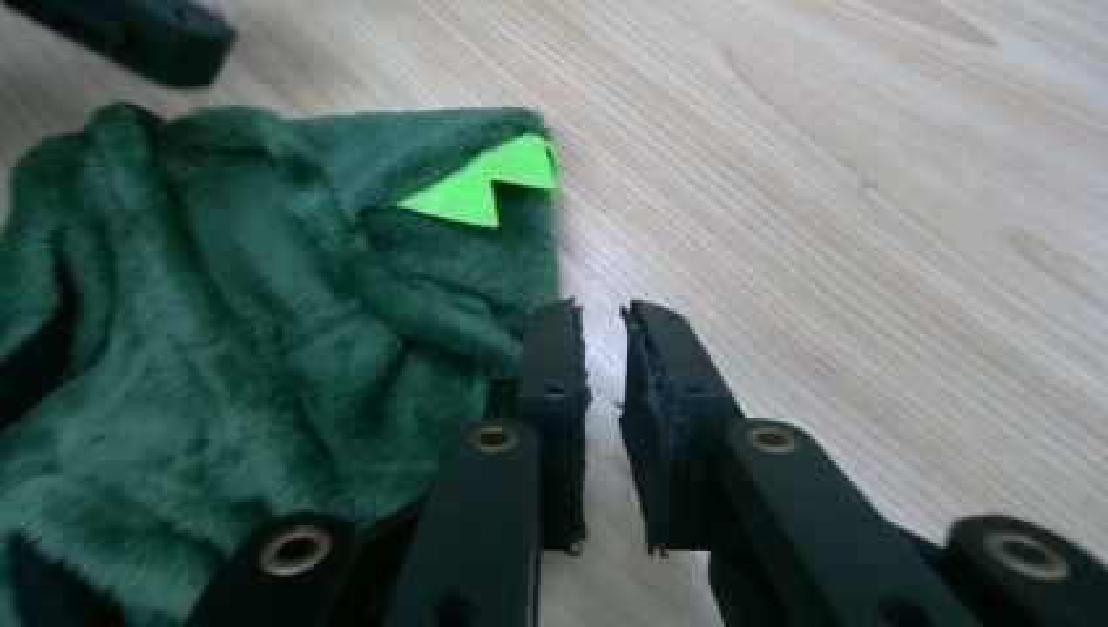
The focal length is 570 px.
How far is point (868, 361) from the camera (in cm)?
12.9
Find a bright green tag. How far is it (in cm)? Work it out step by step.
Location: (518, 163)
Edges: (467, 164), (498, 216)
Size in the image = sqrt((498 - 467)**2 + (216 - 164)**2) = 61 px
Actual size ~ 1.5 cm
Depth = focal length * actual size / size in the image = 570 * 1.5 / 61 = 14.0 cm
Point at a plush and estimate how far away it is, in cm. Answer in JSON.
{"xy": [262, 325], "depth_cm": 12.1}
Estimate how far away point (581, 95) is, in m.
0.17
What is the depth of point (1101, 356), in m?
0.12
